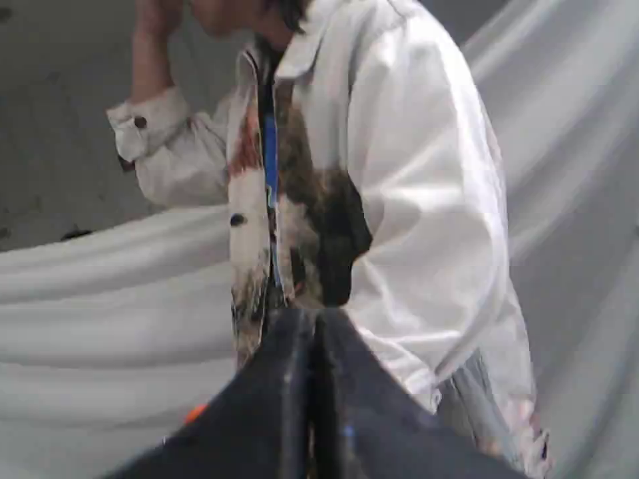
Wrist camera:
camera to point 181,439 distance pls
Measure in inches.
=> 2.8 in
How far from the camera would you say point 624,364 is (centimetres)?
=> 91.0 cm
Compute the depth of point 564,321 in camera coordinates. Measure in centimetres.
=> 91.8 cm
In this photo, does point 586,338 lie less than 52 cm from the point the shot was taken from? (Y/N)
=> N
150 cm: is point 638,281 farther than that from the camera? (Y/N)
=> N
